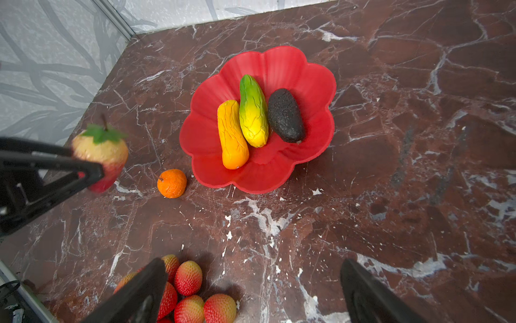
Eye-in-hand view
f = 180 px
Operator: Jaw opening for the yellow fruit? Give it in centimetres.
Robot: 4cm
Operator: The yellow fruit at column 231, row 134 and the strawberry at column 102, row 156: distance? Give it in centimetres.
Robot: 16cm
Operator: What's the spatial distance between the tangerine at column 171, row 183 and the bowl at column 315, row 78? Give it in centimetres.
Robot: 28cm
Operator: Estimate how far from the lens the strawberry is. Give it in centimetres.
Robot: 19cm
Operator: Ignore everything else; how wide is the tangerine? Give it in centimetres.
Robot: 5cm
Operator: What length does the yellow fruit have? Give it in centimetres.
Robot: 12cm
